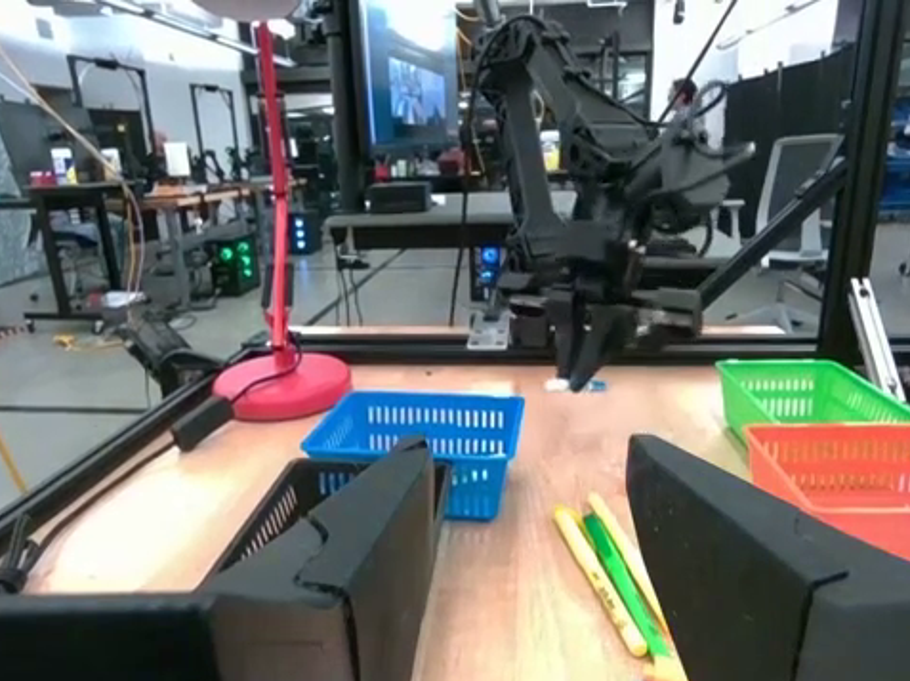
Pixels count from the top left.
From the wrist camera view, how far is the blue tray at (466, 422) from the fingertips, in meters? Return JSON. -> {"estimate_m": 0.417}
